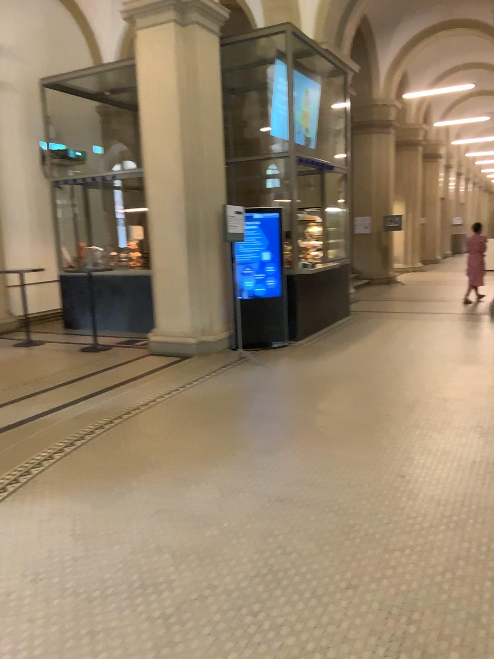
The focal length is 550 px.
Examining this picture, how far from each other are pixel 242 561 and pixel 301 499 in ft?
2.18

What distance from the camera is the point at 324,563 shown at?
2.47m

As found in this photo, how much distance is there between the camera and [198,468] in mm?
3531

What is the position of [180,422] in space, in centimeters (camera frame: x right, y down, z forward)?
(-55, 76, 441)

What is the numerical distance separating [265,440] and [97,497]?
1281 millimetres

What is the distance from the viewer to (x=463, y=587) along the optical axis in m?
2.28

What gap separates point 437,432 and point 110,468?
2.30 metres

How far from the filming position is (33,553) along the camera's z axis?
264cm

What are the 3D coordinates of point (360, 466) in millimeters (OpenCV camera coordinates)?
(713, 879, 3484)

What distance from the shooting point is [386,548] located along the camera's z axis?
2.57 m

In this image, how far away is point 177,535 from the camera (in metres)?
2.75

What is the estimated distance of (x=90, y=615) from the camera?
86.4 inches

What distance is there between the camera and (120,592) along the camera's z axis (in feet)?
7.64

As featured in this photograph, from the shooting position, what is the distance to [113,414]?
15.2ft

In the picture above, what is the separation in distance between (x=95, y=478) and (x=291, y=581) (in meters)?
1.57

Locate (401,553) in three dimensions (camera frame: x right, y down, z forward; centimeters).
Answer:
(71, 104, 253)
